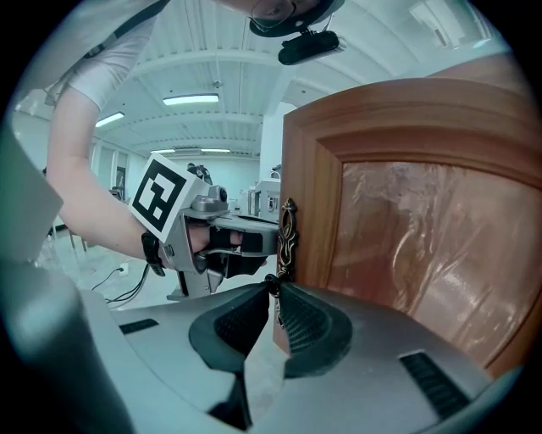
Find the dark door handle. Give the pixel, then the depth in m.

(273, 292), 0.105m

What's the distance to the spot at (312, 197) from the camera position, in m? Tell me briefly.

The range from the camera to the spot at (312, 197) is 0.105m.

